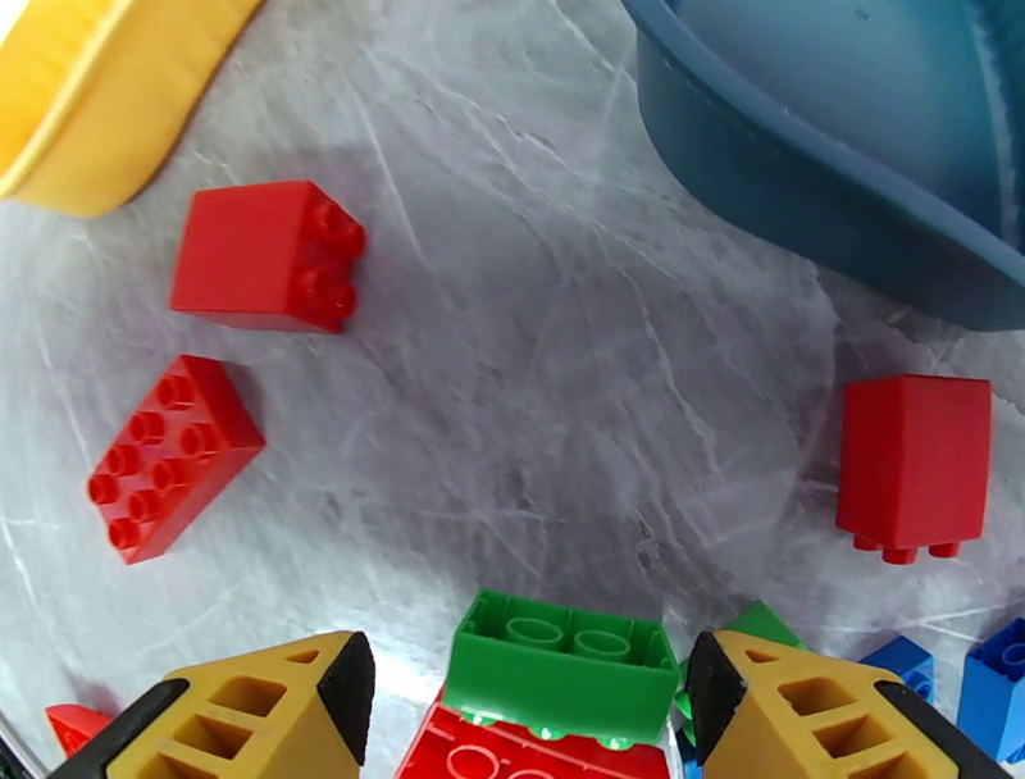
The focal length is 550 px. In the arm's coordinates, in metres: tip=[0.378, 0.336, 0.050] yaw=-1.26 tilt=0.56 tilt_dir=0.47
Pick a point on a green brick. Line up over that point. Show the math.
Green brick: pixel (542, 666)
Spot straight below the gripper: (543, 635)
Gap right in the image ≈ -0.001 m
Gap up in the image ≈ -0.006 m
Image right, in the arm's axes = (cos(yaw), sin(yaw)) = (cos(-1.26), sin(-1.26)) = (0.306, -0.952)
Image up, in the arm's axes = (-sin(yaw), cos(yaw)) = (0.952, 0.306)
Move = gap right × image right + gap up × image up = -0.001 × (0.306, -0.952) + (-0.006) × (0.952, 0.306) = (-0.006, -0.001) m
Target = tip + move = (0.378, 0.336) + (-0.006, -0.001) = (0.372, 0.335) m
Length of the move = √((-0.006)² + (-0.001)²) = 0.006 m
Already lined up (within 0.02 m)? 0.006 < 0.02, so yes
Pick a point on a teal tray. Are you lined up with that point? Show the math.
Teal tray: pixel (852, 131)
Spot straight below the gripper: (543, 635)
Gap right in the image ≈ 0.093 m
Gap up in the image ≈ 0.129 m
Image right, in the arm's axes = (cos(yaw), sin(yaw)) = (cos(-1.26), sin(-1.26)) = (0.306, -0.952)
Image up, in the arm's axes = (-sin(yaw), cos(yaw)) = (0.952, 0.306)
Move = gap right × image right + gap up × image up = 0.093 × (0.306, -0.952) + 0.129 × (0.952, 0.306) = (0.151, -0.049) m
Target = tip + move = (0.378, 0.336) + (0.151, -0.049) = (0.529, 0.287) m
Length of the move = √(0.151² + (-0.049)²) = 0.159 m
Lined up (within 0.02 m)? 0.159 ≥ 0.02, so no
